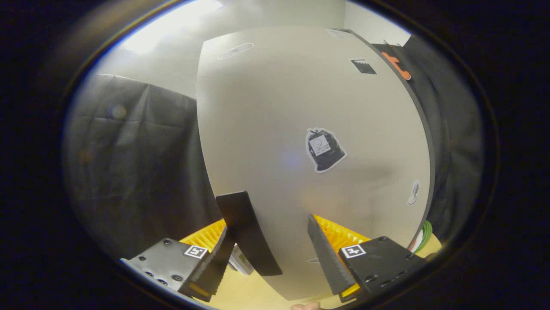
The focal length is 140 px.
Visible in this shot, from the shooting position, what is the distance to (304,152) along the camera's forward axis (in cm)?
9.1

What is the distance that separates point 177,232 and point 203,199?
26.8 centimetres

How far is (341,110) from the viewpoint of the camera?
0.291 feet

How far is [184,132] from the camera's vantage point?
633mm

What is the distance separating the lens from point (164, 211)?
0.413 metres

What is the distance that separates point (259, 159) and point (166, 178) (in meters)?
0.632

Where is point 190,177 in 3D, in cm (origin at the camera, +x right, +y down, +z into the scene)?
(-45.5, 9.8, 62.4)

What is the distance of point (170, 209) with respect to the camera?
0.449m

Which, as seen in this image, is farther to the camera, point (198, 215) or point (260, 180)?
point (198, 215)

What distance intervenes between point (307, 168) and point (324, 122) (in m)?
0.038

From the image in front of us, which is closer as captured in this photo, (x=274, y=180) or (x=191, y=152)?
(x=274, y=180)

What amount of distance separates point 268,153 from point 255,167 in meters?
0.014

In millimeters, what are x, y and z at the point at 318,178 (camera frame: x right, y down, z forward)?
(26, 13, 90)

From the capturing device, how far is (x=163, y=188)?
449mm

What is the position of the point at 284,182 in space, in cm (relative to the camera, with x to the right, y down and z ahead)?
(0.4, 1.7, 9.2)

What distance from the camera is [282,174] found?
9.2cm

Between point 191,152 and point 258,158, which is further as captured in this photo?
point 191,152

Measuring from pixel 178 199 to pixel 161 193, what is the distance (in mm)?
102

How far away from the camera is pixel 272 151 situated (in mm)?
93

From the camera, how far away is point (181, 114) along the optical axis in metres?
0.627

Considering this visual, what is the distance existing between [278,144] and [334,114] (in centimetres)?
4.7
